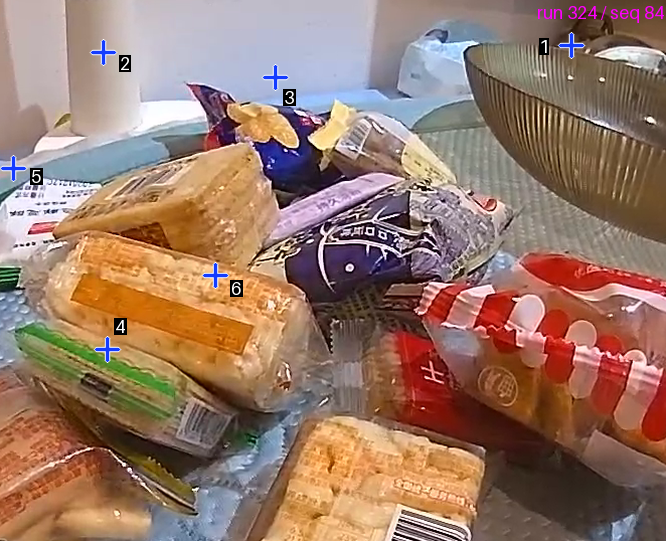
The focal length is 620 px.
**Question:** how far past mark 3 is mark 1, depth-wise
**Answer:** 0.136 meters behind.

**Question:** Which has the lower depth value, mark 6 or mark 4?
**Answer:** Mark 4, by the look of it.

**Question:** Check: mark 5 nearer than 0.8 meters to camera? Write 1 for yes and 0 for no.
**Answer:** 1

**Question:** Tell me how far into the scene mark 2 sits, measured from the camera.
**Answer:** Approximately 0.368 meters.

